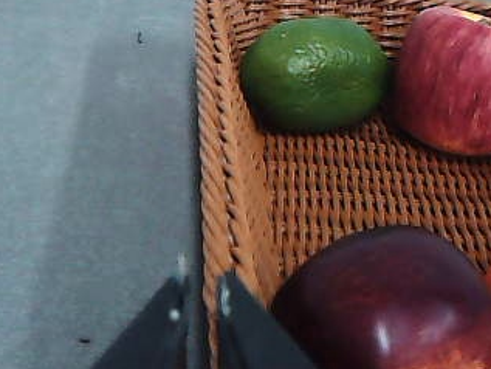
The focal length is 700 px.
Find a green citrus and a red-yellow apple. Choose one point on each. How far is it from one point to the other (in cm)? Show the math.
Green citrus: pixel (315, 73), depth: about 33.6 cm
Red-yellow apple: pixel (470, 68), depth: about 32.7 cm
Difference in the image plane: about 7.0 cm
Depth difference = 33.6 - 32.7 = 0.9 cm
Straight-line distance = sqrt(difference in the image plane^2 + depth difference^2) = sqrt(7.0^2 + 0.9^2) = 7.1 cm
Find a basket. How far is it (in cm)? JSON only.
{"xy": [284, 196], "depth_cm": 32.1}
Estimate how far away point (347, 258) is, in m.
0.209
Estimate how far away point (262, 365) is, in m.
0.092
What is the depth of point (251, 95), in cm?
34.9
